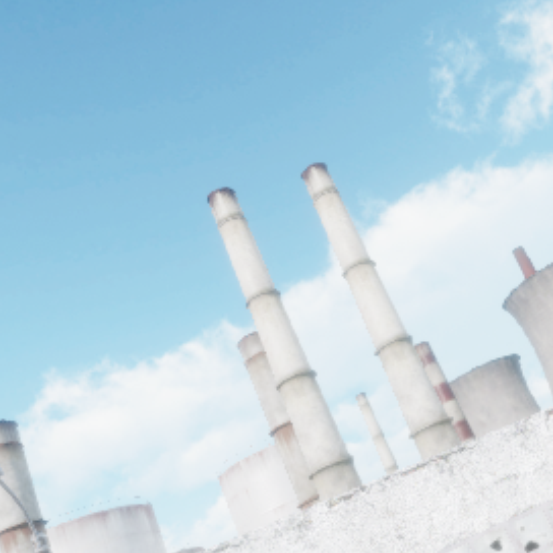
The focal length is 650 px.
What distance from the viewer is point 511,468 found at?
64.4 ft

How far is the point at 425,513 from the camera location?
19092 mm

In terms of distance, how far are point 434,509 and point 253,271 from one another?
27.6 meters

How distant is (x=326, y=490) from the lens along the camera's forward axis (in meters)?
37.9

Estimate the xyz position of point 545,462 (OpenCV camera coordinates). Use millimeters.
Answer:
(8881, 6186, 19695)

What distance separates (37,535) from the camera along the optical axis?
1406cm

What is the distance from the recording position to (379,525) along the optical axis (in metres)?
19.0

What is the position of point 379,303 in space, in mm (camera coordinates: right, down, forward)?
(7049, 2090, 43583)

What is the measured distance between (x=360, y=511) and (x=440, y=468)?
2.92 meters

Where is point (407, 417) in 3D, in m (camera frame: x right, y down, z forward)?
(8.51, 9.31, 40.55)

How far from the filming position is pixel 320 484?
38354mm

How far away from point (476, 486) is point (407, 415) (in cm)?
2132

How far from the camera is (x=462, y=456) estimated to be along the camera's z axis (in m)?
19.9

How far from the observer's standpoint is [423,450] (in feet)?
129

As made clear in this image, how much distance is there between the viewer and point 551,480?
19391 mm
